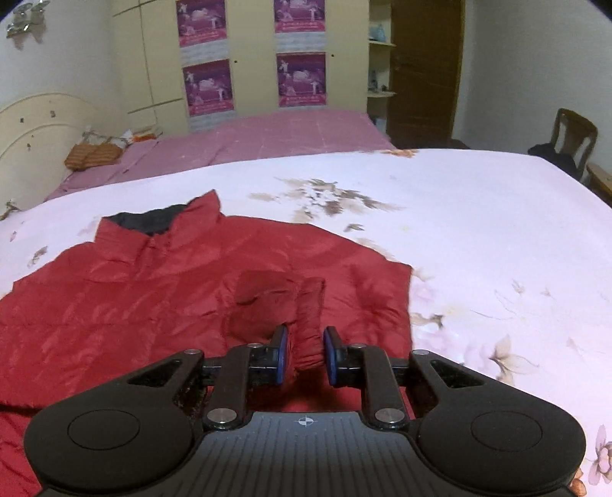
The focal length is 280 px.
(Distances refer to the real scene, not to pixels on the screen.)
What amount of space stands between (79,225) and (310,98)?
2.109 meters

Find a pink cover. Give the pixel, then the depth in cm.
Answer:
(268,134), 138.5 cm

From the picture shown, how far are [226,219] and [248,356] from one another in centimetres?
25.9

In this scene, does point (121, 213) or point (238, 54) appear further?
point (238, 54)

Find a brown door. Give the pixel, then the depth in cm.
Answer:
(425, 69), 217.6 cm

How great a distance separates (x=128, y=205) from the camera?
415 millimetres

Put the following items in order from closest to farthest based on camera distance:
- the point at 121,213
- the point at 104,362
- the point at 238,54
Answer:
the point at 104,362, the point at 121,213, the point at 238,54

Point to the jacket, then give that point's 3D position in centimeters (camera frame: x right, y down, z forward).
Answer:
[153, 291], at (-14.4, 2.6, 24.5)

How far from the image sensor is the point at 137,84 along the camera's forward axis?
1.709 metres

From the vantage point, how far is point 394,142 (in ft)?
8.102

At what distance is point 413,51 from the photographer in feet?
6.743

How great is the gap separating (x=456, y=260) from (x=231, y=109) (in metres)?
2.258

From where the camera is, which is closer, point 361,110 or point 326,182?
point 326,182

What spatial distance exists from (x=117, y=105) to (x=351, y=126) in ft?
6.094

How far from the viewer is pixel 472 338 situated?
0.214m

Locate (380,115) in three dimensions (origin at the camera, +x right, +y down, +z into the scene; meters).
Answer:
(0.745, -1.460, 2.472)

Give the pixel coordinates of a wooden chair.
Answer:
(570, 142)

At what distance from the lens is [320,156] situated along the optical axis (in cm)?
50.6

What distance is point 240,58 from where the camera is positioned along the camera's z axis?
1737 millimetres

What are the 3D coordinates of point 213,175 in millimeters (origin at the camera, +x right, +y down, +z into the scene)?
(-161, -157, 472)

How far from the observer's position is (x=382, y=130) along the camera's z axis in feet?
8.273
